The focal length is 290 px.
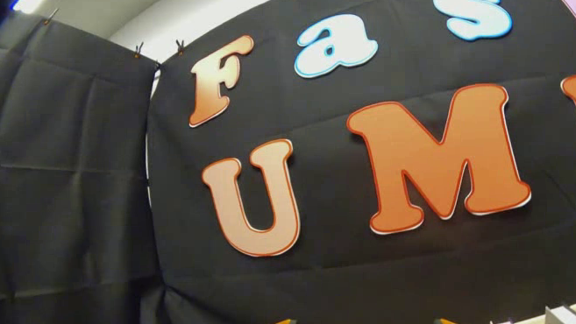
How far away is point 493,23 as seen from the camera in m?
0.500

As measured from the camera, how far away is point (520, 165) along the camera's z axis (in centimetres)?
44.9

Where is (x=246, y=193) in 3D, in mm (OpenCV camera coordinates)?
(-116, 94, 771)

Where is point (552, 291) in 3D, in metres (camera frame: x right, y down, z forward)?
(0.612, 0.341, 0.369)

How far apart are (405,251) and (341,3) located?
0.799m

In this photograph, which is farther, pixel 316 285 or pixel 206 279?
pixel 206 279

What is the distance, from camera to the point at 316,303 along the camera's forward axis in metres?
0.645

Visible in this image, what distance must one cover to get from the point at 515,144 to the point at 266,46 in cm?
75.6

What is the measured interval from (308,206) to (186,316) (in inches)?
28.19

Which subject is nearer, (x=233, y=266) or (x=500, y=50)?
(x=500, y=50)

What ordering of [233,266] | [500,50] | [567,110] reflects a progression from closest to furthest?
[567,110] → [500,50] → [233,266]

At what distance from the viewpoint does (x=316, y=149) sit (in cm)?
67.2

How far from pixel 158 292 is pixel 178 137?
650 mm

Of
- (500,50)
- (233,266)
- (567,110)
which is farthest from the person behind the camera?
(233,266)

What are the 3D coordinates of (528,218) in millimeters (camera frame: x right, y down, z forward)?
(510, 126, 427)

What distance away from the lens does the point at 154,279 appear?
0.905 metres

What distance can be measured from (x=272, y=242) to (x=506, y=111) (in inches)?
27.07

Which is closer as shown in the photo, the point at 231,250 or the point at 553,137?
the point at 553,137

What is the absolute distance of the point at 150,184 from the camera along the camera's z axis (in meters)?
0.999

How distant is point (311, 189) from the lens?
0.669 m

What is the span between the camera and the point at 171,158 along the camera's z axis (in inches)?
37.59

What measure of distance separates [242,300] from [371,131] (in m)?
0.668

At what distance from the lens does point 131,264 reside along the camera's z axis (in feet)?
2.762
